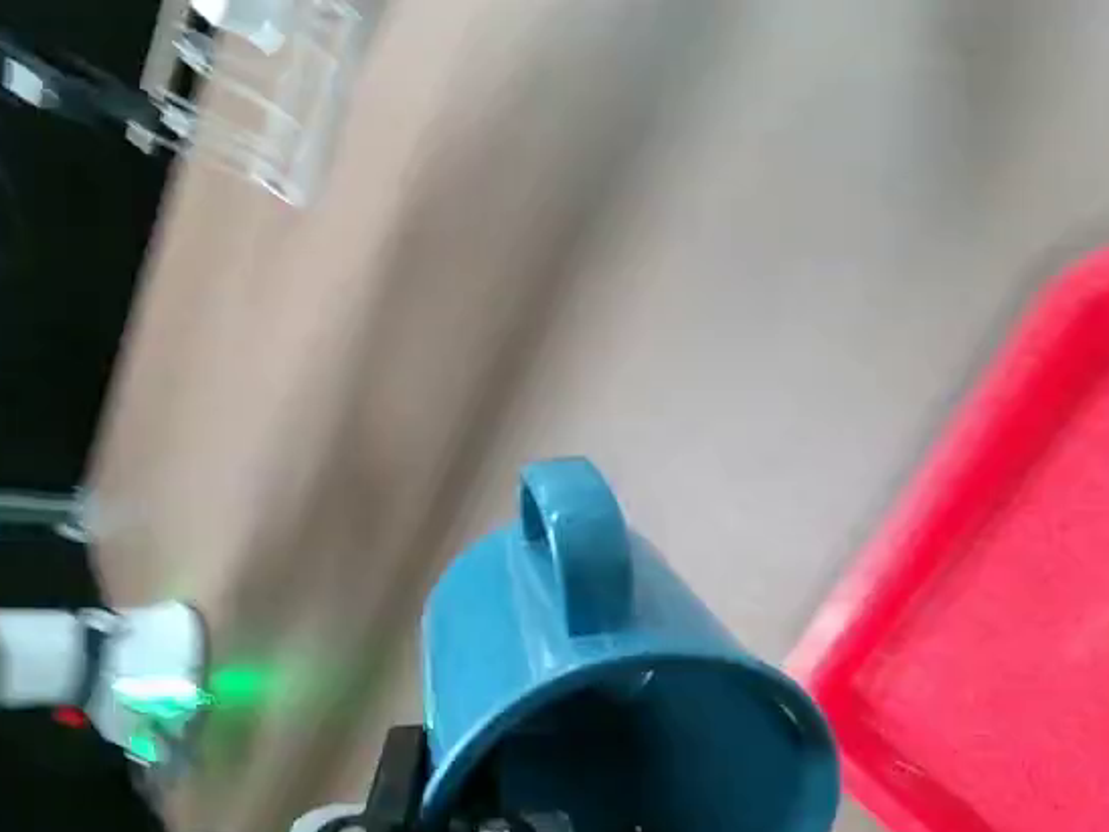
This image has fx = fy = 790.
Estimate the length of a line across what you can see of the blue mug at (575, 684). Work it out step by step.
Real size ~ 6.0 cm
Edge pixels: (426, 693), (778, 672)
Size in the image = sqrt((778 - 426)**2 + (693 - 672)**2) = 353 px
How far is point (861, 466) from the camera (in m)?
0.405
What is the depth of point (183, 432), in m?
1.186
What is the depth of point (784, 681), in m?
0.124
